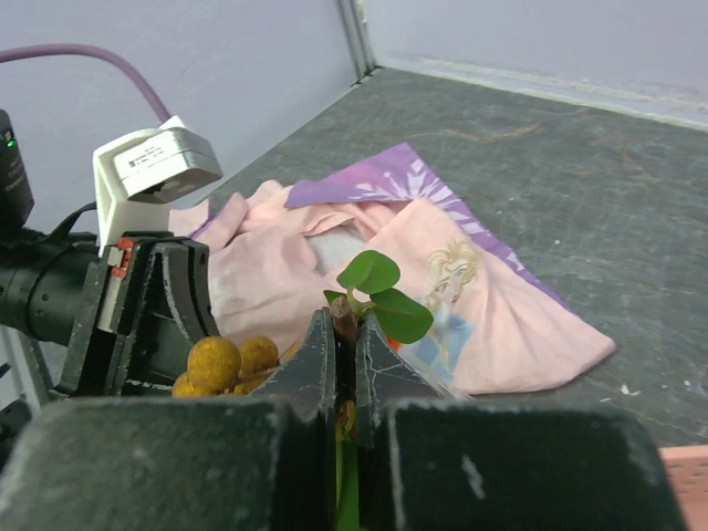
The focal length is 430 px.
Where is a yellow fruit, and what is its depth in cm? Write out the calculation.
Location: (215, 356)
Edges: (202, 386), (227, 339)
Span in the image = sqrt((227 - 202)**2 + (386 - 339)**2) = 53 px
True span ~ 2.1 cm
Distance = focal length * true span / span in the image = 430 * 2.1 / 53 = 17.0 cm
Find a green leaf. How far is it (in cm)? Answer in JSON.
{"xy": [404, 320], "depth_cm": 17.2}
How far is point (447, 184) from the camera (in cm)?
53.2
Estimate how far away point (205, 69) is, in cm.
66.3
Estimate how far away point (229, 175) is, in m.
0.708
